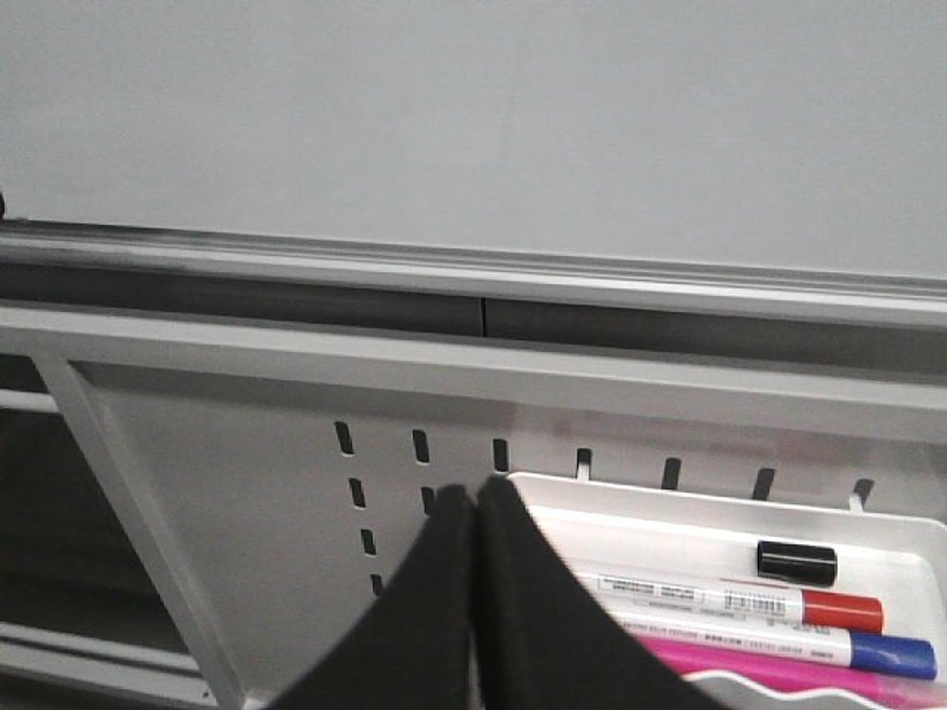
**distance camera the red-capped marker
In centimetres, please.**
approx. 31.4 centimetres

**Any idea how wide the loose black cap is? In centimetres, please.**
approx. 1.7 centimetres

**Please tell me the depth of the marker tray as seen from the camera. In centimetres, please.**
approx. 34.7 centimetres

